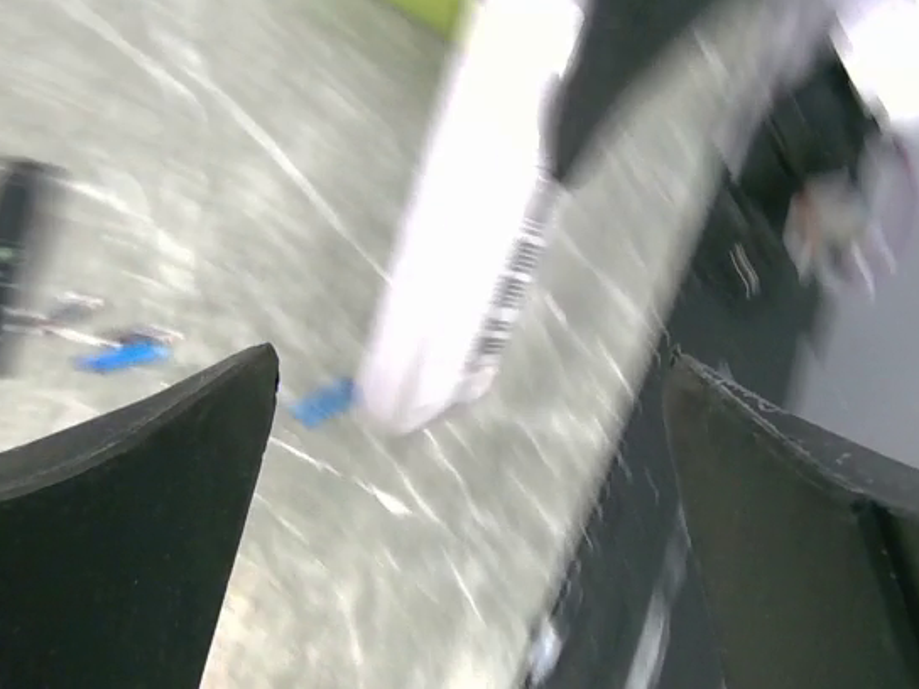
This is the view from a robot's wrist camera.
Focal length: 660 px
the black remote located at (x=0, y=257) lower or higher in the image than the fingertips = higher
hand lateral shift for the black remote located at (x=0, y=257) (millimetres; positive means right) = -313
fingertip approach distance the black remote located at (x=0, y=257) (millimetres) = 195
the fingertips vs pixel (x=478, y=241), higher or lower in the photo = lower
